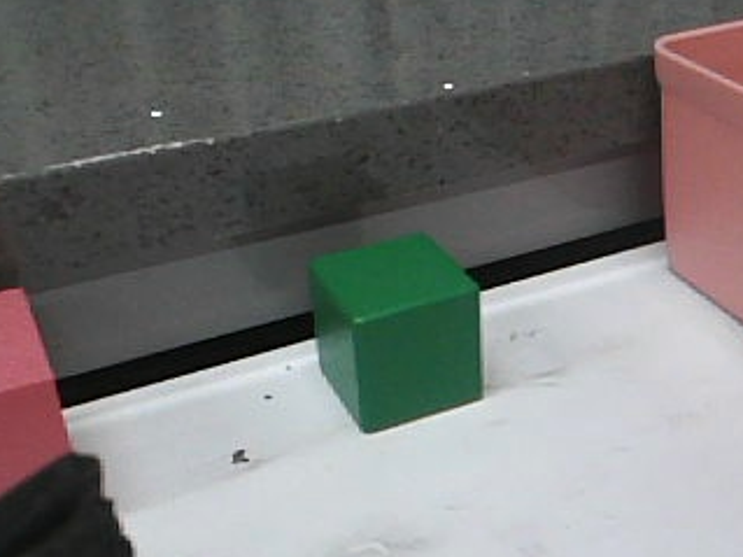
**Question:** 30 mm of clearance, enough for the green cube?
**Answer:** no

**Question:** what depth is the green cube at
Roughly is fine.
**Answer:** 394 mm

